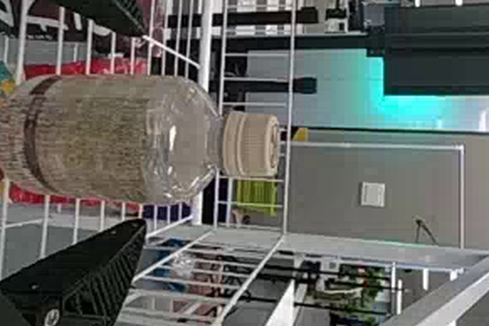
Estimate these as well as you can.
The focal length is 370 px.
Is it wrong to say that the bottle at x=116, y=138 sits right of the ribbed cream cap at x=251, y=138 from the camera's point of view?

yes

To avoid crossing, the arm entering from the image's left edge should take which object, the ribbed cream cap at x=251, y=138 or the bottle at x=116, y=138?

the bottle

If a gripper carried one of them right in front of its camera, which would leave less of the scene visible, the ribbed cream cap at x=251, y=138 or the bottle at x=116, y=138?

the bottle

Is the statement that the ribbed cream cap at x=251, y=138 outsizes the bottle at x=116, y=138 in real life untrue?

yes

